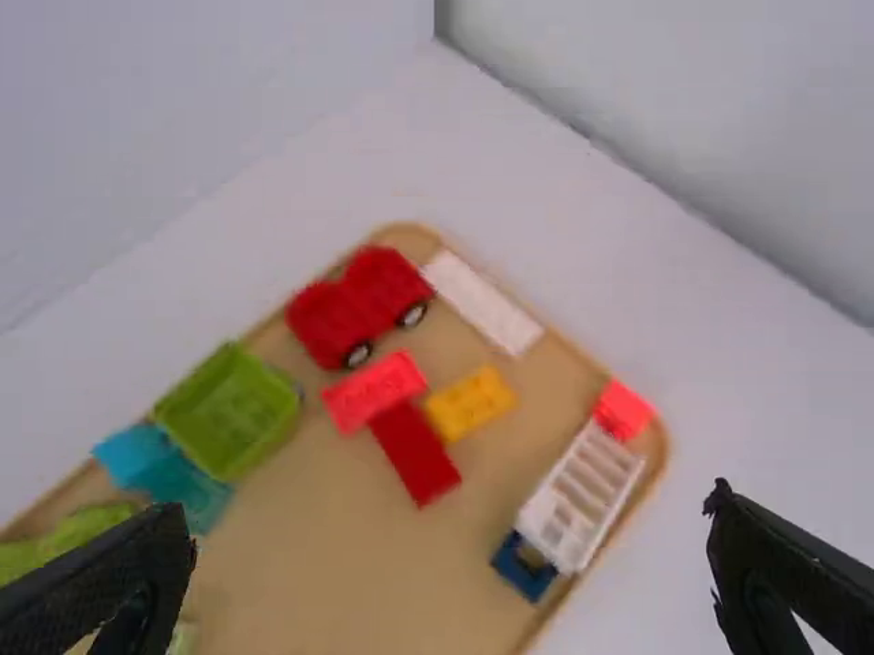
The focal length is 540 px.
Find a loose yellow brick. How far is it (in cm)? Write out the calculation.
Location: (471, 401)
Edges: (433, 424), (504, 383)
Size in the image = √((504 - 433)² + (424 - 383)²) = 82 px
Real size ≈ 5.4 cm
Depth = focal length · real size / size in the image = 540 · 5.4 / 82 = 35.6 cm
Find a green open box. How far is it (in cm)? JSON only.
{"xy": [230, 411], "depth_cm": 33.9}
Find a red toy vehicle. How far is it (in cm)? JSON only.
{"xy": [358, 304], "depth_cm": 36.9}
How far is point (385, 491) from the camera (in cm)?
33.8
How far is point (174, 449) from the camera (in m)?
0.327
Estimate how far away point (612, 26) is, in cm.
41.7
